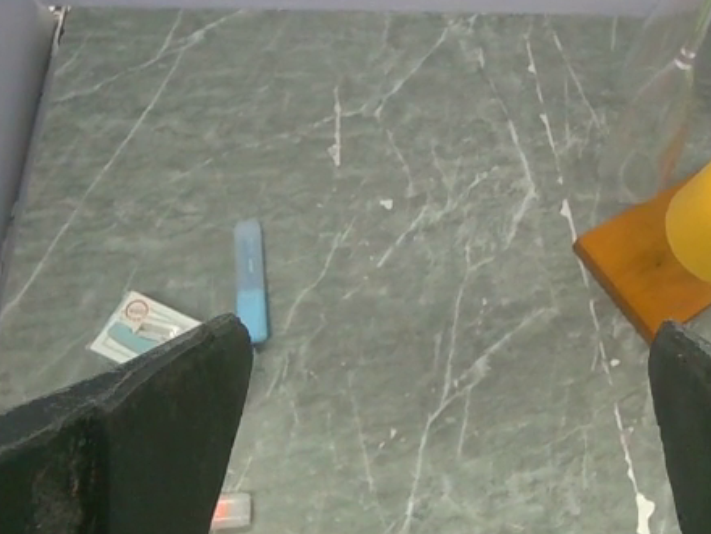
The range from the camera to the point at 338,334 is 0.615m.
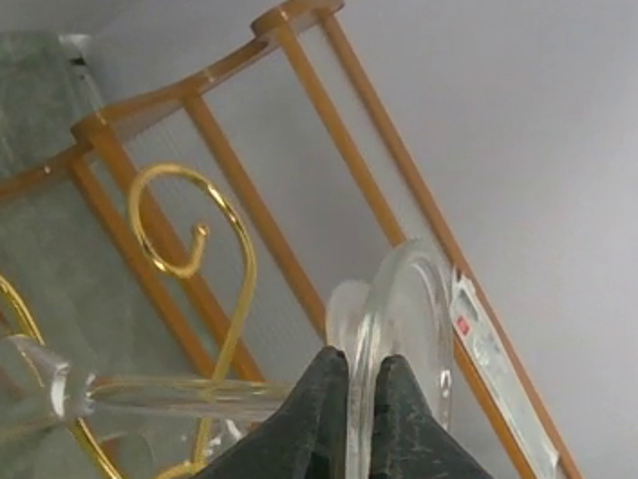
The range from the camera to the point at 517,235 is 0.721m.
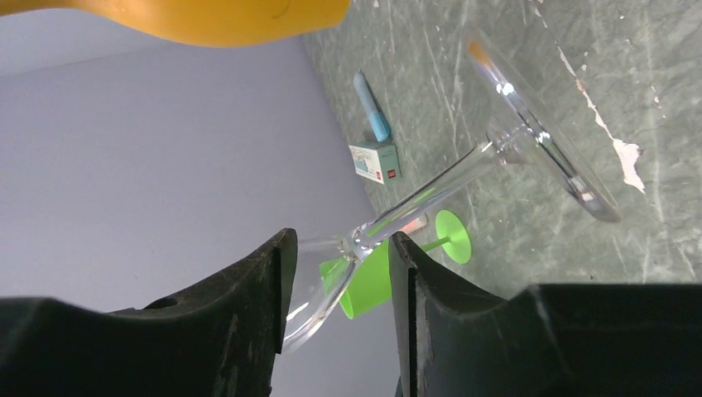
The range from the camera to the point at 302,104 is 0.791m.
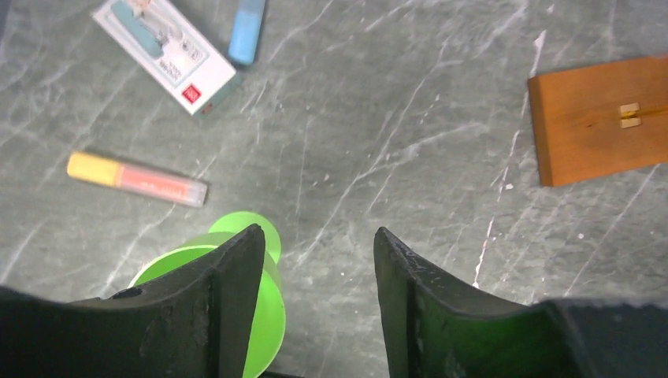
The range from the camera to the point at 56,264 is 0.316m.
